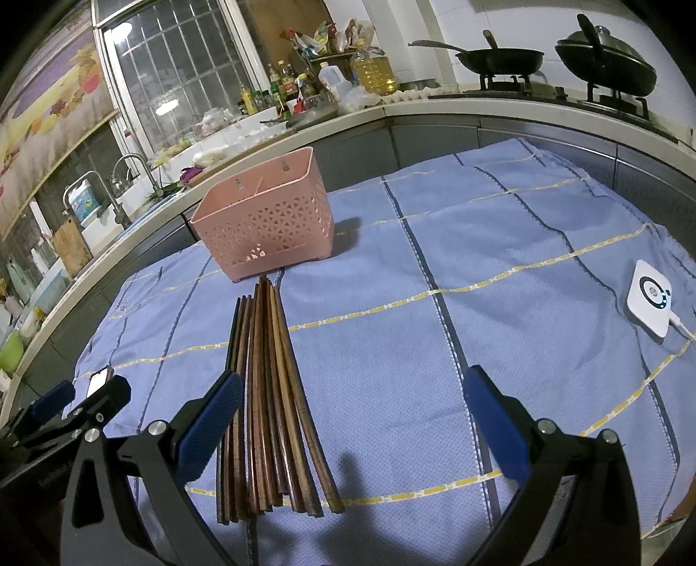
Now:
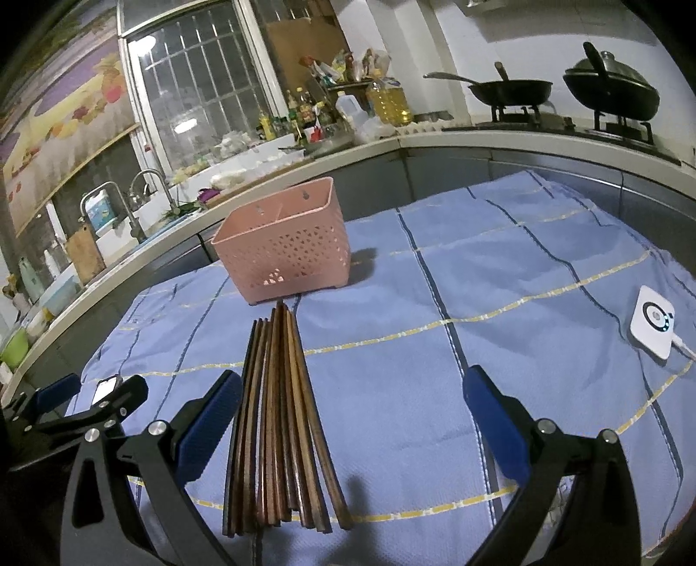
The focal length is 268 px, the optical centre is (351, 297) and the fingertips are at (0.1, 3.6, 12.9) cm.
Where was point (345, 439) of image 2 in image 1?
[331, 419]
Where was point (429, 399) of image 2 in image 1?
[418, 375]
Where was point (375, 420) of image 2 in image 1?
[361, 398]
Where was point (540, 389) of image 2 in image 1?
[533, 367]
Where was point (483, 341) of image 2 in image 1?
[472, 314]
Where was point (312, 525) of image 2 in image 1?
[303, 509]
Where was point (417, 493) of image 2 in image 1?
[407, 475]
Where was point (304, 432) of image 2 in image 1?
[290, 413]
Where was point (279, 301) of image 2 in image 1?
[262, 277]
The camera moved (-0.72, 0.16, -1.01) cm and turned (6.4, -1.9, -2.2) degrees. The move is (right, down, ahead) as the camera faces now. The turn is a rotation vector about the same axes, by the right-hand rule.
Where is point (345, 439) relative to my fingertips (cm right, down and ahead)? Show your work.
Same point in image 1: (331, 419)
Lens distortion: too large to triangulate
Depth ≈ 17.9 cm
Right of the camera ≈ -0.4 cm
Down from the camera ≈ 10.5 cm
From the fingertips = (right, down, depth) - fingertips = (-0.4, 10.5, 17.9) - (0.1, 3.6, 12.9) = (-0.5, 6.9, 5.0) cm
Would closing now pinch that exact spot? no
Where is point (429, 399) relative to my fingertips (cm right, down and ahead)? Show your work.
Same point in image 1: (418, 375)
Lens distortion: too large to triangulate
Depth ≈ 18.5 cm
Right of the camera ≈ 5.9 cm
Down from the camera ≈ 7.6 cm
From the fingertips = (right, down, depth) - fingertips = (5.9, 7.6, 18.5) - (0.1, 3.6, 12.9) = (5.8, 4.0, 5.6) cm
Would closing now pinch that exact spot? no
